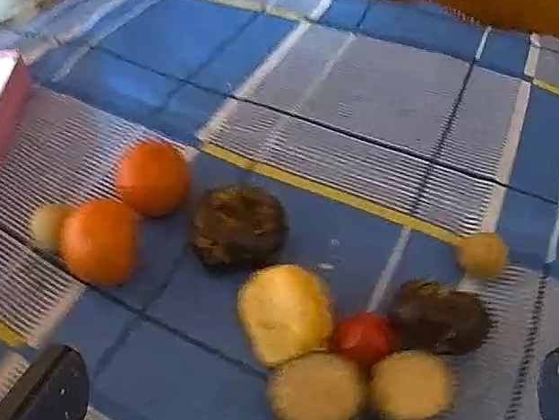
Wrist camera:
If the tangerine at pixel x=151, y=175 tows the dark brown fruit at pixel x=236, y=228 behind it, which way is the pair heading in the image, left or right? Left
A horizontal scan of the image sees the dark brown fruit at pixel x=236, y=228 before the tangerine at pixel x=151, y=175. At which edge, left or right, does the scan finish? Left
